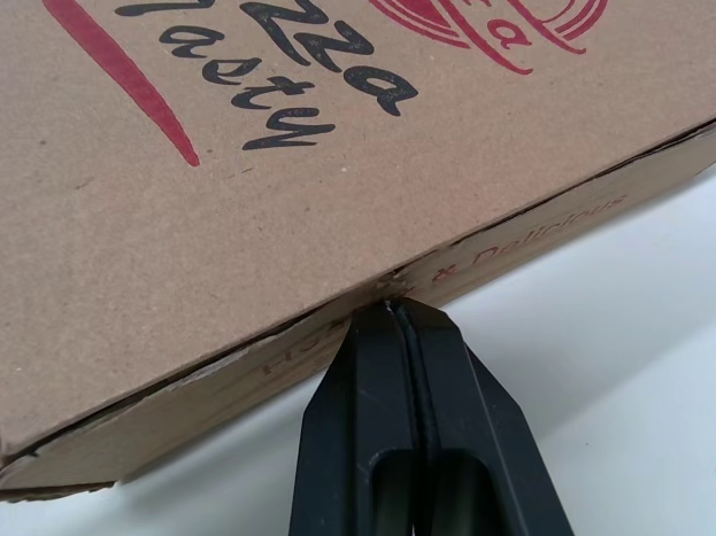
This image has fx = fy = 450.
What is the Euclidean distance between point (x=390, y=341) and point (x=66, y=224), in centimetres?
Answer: 5.5 centimetres
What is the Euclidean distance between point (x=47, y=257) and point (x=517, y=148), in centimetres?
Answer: 8.5 centimetres
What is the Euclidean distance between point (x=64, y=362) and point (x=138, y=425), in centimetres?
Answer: 2.0 centimetres
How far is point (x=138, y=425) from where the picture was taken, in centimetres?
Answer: 7.5 centimetres
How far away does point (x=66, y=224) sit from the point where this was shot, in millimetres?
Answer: 71 millimetres
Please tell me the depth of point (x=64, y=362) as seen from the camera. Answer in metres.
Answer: 0.061 metres
